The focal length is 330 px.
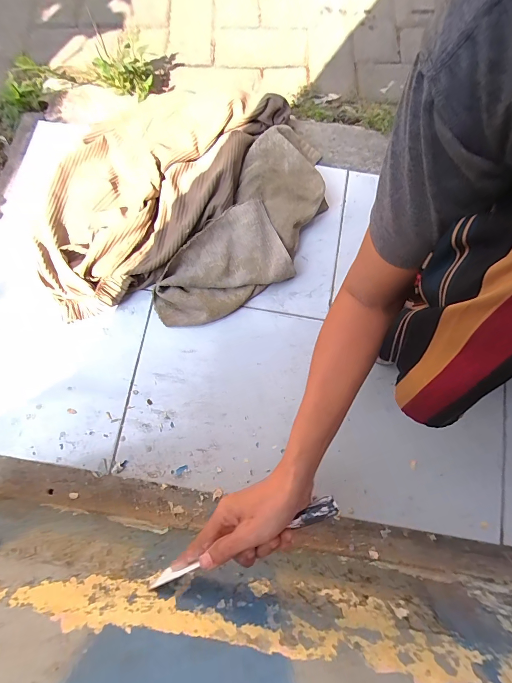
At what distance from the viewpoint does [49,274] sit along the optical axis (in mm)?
526

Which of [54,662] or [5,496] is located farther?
[5,496]

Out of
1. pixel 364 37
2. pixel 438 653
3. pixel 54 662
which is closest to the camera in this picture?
pixel 54 662

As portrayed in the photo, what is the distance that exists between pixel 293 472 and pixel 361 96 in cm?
77.5

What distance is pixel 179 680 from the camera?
0.223 metres

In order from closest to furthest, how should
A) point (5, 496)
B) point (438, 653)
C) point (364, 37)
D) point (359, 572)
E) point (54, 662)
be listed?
1. point (54, 662)
2. point (438, 653)
3. point (359, 572)
4. point (5, 496)
5. point (364, 37)

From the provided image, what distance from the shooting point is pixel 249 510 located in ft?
1.017

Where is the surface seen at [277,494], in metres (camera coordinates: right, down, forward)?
(0.020, 0.145, 0.307)

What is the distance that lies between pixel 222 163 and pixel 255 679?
1.937 ft

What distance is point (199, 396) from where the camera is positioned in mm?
522

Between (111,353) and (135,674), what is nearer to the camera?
(135,674)

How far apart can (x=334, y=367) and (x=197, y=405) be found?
0.835ft

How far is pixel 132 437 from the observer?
19.96 inches

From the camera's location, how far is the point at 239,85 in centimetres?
75.1

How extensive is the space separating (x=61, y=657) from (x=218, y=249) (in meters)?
0.477

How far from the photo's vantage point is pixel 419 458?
51.4cm

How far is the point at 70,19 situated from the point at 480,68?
104.4 centimetres

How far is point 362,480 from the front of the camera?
0.507 m

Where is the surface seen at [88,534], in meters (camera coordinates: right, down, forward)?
(-0.210, 0.243, 0.409)

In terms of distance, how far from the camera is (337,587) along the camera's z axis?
0.382m

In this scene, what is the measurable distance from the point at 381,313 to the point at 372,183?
378 millimetres

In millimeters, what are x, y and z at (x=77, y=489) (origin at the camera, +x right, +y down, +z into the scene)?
(-269, 224, 491)

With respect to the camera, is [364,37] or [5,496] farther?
[364,37]
